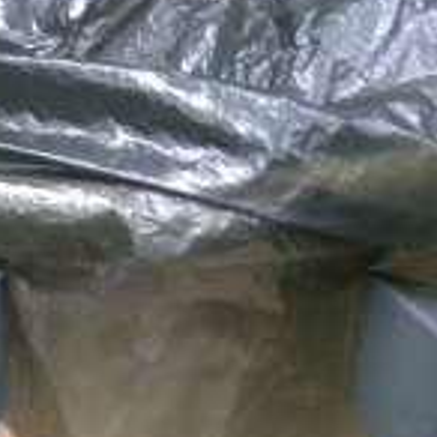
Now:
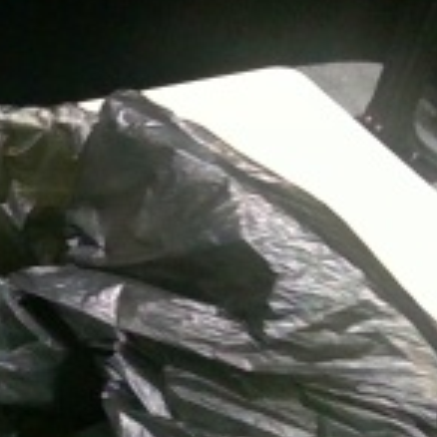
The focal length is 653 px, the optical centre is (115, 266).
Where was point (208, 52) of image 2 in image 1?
hidden
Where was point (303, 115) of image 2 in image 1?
out of view
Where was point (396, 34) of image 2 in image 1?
out of view
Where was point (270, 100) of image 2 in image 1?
out of view
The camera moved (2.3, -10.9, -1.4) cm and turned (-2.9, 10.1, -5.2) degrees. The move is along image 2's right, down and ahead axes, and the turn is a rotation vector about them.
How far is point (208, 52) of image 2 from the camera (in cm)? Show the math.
Same point in image 1: hidden, so can't triangulate
Estimated depth ≈ 140.1 cm
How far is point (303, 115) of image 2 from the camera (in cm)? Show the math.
Same point in image 1: out of view, so can't triangulate
Estimated depth ≈ 61.6 cm
